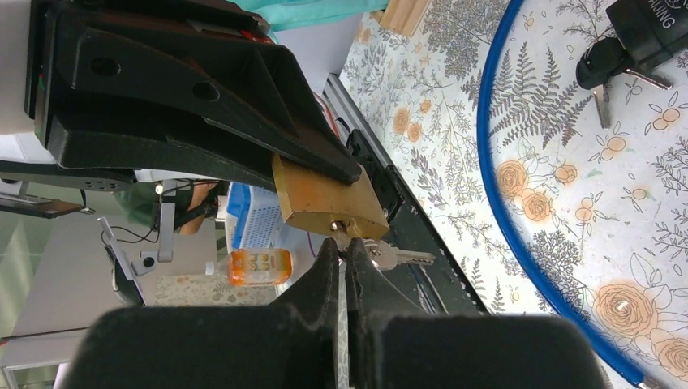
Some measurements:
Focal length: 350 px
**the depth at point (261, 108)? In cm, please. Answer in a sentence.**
Along the camera's viewing axis, point (261, 108) is 16 cm out.

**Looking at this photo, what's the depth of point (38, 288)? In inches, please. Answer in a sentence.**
From the lens, point (38, 288) is about 78 in away.

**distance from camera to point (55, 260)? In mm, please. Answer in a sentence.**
Point (55, 260) sits 2119 mm from the camera.

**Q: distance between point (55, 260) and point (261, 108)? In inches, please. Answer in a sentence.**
Taking depth into account, point (55, 260) and point (261, 108) are 104 in apart.

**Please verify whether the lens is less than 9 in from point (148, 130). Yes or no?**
Yes.

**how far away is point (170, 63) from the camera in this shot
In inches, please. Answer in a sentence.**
Looking through the camera, point (170, 63) is about 5 in away.

